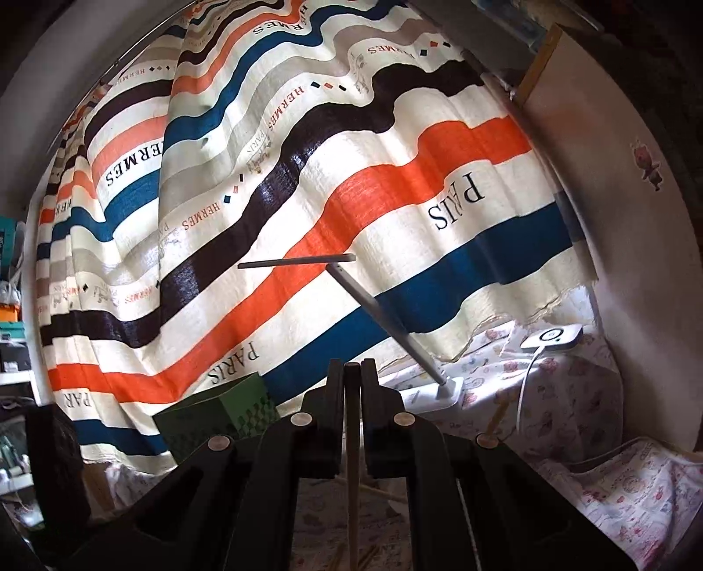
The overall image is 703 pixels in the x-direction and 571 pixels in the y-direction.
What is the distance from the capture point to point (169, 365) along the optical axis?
393mm

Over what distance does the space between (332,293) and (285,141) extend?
0.815ft

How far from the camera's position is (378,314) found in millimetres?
347

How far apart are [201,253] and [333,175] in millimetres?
270

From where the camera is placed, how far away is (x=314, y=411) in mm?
87

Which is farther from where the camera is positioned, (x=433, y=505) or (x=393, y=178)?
(x=393, y=178)

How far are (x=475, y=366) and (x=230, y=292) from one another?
0.44 metres

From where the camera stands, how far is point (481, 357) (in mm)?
395

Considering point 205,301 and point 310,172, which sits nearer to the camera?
point 310,172

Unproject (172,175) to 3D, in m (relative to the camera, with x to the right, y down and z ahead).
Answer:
(-0.321, -0.217, 0.371)

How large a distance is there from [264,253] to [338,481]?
38.2 centimetres

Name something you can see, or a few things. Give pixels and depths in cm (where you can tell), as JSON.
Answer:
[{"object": "single wooden chopstick", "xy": [352, 475]}, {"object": "striped curtain", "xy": [396, 176], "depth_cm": 32.5}]

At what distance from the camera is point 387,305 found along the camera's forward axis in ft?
1.17

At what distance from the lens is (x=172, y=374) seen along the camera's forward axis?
1.306 ft

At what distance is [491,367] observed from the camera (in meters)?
0.36

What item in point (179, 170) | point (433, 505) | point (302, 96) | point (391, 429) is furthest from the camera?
point (179, 170)

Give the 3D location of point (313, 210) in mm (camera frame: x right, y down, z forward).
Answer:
(-57, -129, 387)

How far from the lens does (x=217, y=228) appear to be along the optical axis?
17.48 inches
